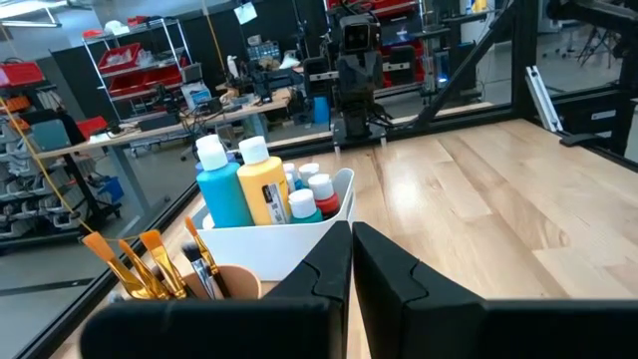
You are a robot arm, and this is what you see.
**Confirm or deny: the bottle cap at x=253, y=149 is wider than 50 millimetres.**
no

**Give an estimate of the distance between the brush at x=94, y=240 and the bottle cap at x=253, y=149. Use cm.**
18 centimetres

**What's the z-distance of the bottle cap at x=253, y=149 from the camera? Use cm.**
33 centimetres

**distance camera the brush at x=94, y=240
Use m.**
0.18 metres

